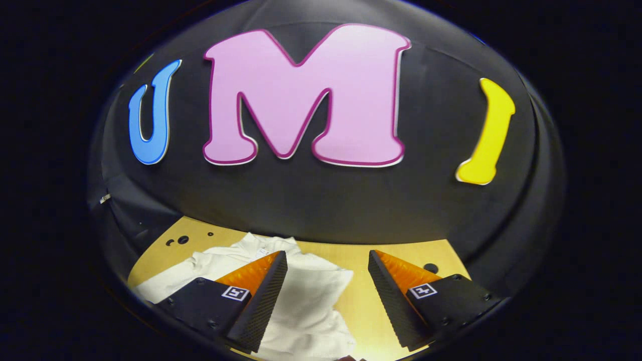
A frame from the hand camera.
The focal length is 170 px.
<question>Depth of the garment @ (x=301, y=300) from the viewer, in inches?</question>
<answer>10.9 in</answer>
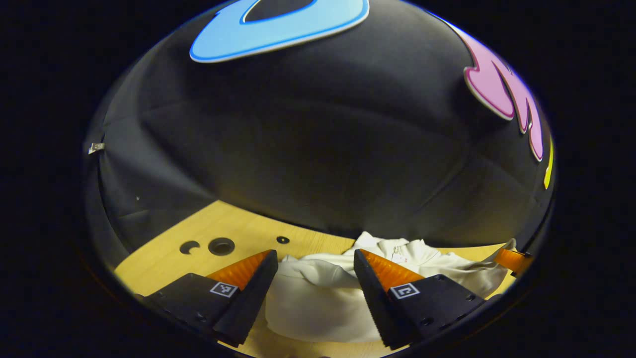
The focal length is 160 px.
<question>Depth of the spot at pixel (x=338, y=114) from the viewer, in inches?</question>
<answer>6.0 in</answer>
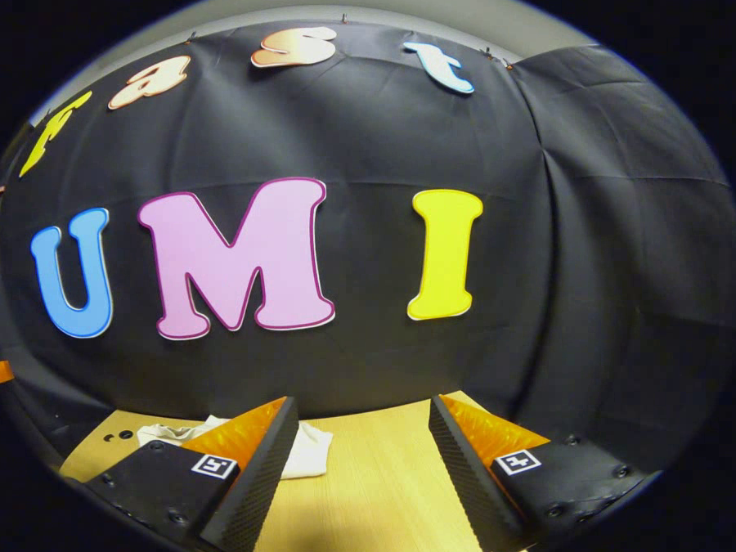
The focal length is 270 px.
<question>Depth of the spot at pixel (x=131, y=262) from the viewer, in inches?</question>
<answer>13.4 in</answer>
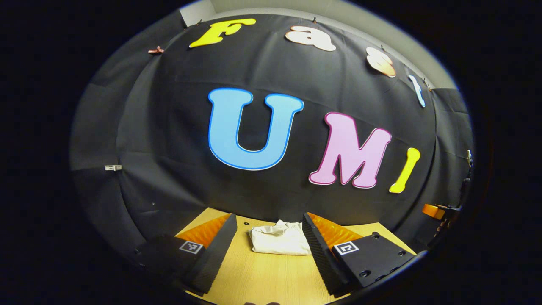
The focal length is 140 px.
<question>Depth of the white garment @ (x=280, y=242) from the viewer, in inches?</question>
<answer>18.3 in</answer>
